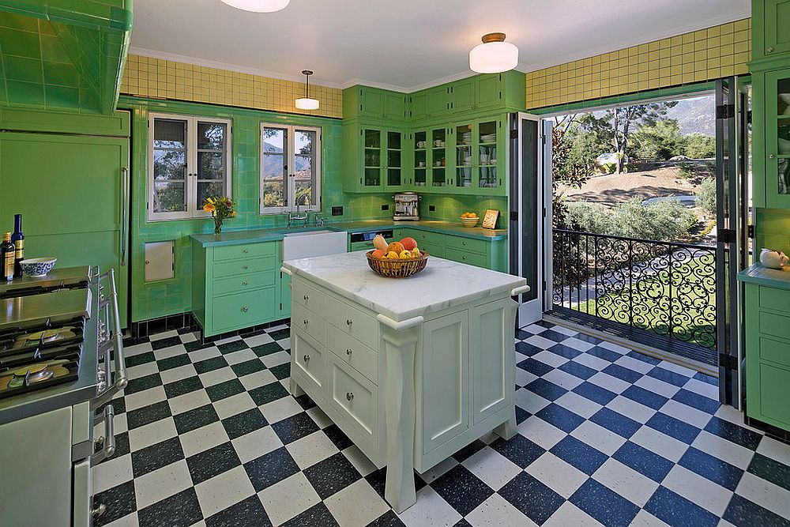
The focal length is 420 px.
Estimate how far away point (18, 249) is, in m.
2.316
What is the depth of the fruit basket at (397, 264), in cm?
222.7
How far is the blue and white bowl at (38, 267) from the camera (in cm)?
228.9
